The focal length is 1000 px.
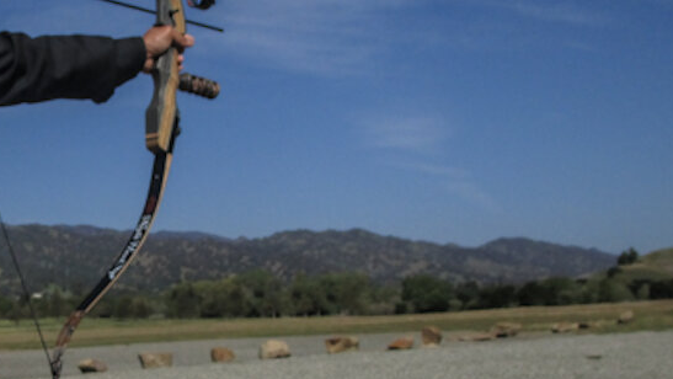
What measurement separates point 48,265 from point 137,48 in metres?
0.79

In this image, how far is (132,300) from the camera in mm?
25041

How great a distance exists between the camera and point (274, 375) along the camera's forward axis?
1455 cm

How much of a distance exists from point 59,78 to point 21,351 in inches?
727

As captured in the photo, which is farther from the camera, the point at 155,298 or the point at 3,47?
the point at 155,298

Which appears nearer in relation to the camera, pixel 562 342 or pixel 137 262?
pixel 137 262

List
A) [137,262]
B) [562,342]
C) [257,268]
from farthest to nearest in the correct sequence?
[257,268] > [562,342] > [137,262]

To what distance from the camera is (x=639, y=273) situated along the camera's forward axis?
36.6 metres

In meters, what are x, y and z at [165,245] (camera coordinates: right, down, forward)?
(-0.61, 0.20, 3.55)

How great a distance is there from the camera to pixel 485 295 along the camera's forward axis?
32.5m

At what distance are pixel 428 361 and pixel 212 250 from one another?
10.4 meters

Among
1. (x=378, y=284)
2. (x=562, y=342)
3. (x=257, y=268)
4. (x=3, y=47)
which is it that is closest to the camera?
(x=3, y=47)

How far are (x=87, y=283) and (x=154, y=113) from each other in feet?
2.01

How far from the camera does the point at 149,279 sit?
3.55 m

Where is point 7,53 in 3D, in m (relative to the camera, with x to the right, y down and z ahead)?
(-0.90, -0.37, 2.71)

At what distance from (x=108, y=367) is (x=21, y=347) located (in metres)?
5.10

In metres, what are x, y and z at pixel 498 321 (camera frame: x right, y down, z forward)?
(4.35, 3.56, 27.37)

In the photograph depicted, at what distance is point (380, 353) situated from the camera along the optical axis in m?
18.8

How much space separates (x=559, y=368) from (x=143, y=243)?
12463 millimetres

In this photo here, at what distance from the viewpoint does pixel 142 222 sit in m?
3.45

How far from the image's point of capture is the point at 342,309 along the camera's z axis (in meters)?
29.9

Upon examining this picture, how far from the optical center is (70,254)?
3.41 m

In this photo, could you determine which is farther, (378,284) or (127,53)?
(378,284)
